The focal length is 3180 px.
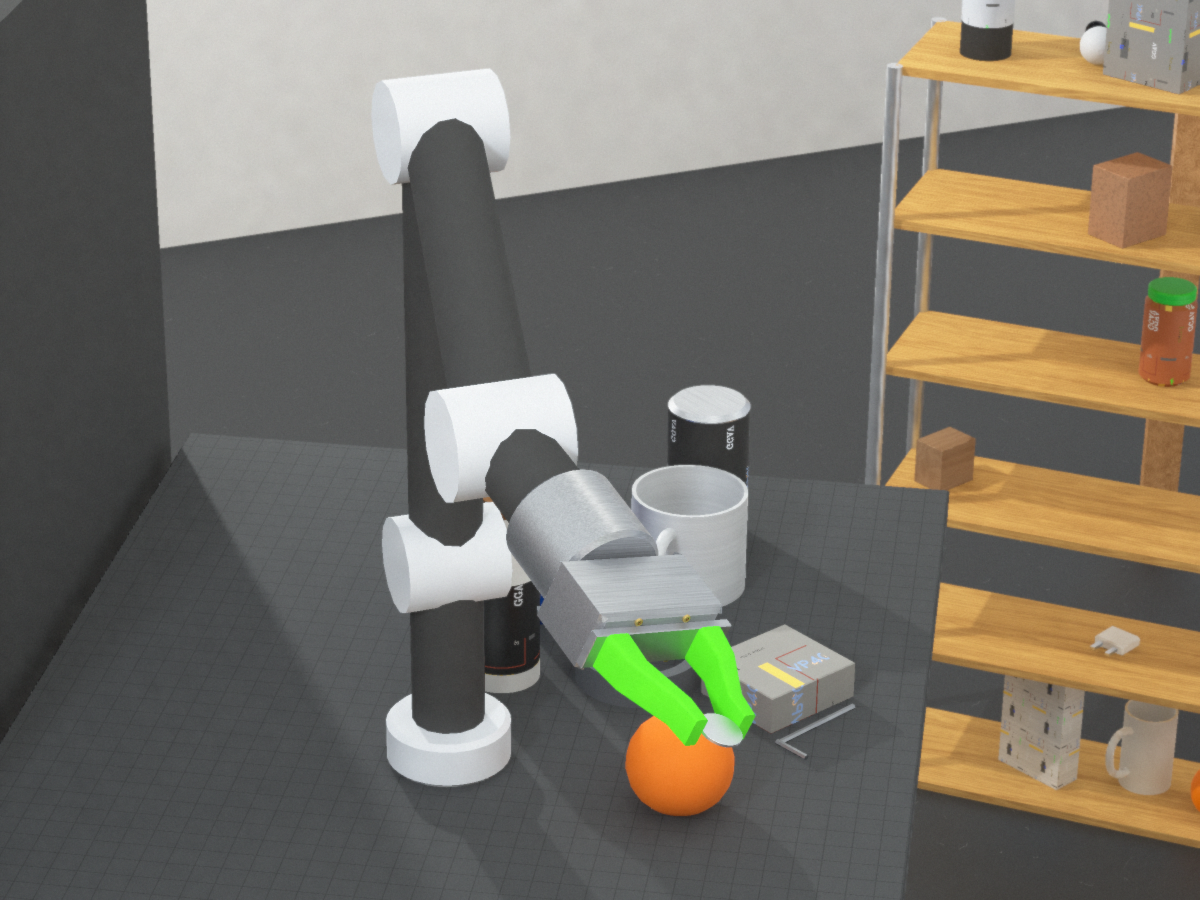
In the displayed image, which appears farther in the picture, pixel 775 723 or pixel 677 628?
pixel 775 723

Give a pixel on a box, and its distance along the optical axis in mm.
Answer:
(790, 677), 2332 mm

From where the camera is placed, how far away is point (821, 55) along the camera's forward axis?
5.996 metres

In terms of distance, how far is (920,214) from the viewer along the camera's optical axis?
12.260 feet

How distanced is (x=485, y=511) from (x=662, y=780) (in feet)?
0.729

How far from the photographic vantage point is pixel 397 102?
2036 mm

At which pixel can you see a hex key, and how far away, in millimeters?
(809, 728), 2320 millimeters

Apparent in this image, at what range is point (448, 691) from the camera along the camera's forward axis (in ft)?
7.319

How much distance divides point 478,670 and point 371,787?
0.371 ft

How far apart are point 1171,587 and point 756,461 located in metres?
0.695

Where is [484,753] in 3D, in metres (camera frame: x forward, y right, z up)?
(2.241, -0.081, -0.214)

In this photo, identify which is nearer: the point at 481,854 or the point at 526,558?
the point at 526,558

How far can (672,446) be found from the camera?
8.349ft

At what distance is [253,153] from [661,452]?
3.720 ft

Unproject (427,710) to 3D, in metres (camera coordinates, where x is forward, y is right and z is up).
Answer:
(2.241, -0.122, -0.184)

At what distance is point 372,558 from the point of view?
2556mm

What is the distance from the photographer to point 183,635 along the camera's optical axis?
96.05 inches

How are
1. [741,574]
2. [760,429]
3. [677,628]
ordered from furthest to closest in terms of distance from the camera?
[760,429], [741,574], [677,628]

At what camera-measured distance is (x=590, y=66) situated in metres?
5.808
